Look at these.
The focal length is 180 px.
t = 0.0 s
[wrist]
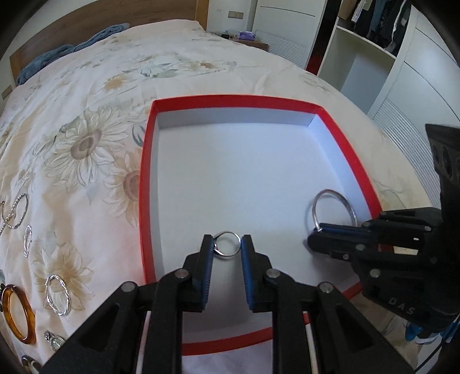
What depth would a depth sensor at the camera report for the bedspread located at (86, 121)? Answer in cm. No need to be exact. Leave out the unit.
18
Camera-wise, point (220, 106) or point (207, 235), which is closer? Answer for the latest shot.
point (207, 235)
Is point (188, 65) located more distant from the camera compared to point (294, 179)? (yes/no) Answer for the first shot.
Yes.
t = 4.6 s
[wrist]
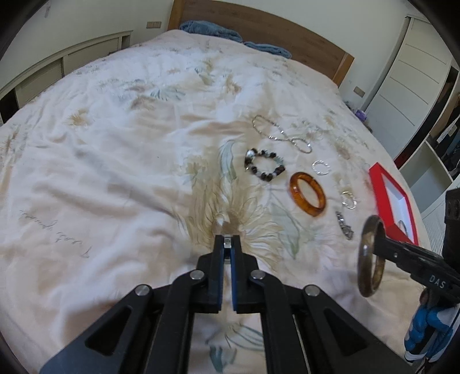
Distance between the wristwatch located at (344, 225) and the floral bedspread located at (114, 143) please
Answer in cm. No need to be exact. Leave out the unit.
37
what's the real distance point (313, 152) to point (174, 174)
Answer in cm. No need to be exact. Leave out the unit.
30
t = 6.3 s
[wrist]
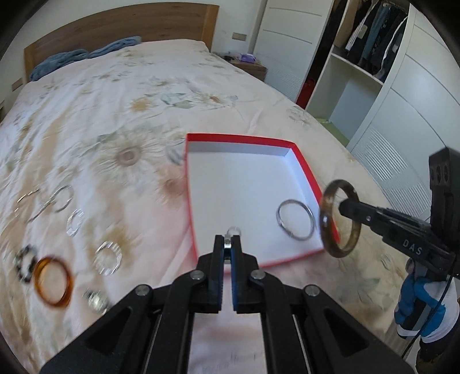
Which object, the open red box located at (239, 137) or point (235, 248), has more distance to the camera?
open red box located at (239, 137)
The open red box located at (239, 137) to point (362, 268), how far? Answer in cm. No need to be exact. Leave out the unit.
32
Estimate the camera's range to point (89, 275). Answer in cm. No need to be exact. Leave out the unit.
15
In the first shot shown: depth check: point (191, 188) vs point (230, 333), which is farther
point (191, 188)
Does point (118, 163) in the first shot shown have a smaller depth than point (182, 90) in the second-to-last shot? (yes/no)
Yes.
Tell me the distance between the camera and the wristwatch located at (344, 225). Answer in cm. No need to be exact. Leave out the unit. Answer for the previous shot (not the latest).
25
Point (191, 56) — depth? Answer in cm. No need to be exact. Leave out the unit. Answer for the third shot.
83
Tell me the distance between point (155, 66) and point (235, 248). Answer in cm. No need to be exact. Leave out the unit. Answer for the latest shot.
93
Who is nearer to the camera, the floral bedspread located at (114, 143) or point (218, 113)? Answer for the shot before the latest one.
floral bedspread located at (114, 143)
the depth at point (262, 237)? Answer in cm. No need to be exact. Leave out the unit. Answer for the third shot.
23
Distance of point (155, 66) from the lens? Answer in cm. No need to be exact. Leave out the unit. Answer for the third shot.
65
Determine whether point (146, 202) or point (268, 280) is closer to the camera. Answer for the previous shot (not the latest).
point (268, 280)
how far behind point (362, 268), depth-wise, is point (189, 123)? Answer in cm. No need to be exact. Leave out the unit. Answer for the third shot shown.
12
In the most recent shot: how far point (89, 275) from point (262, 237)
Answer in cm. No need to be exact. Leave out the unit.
24
